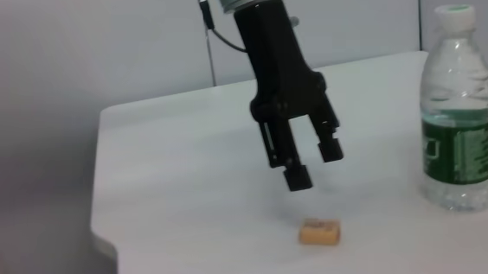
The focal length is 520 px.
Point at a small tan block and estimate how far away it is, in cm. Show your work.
Pixel: (318, 232)
Edges: (299, 231), (340, 232)
Size in pixels = √((340 - 299)² + (232 - 231)²) = 41 px
True size ≈ 3.4 cm
Distance = focal length · true size / size in pixels = 520 · 3.4 / 41 = 43.1 cm
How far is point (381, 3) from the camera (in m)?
0.974
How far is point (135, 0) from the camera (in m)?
0.865
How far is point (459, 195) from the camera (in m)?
0.458
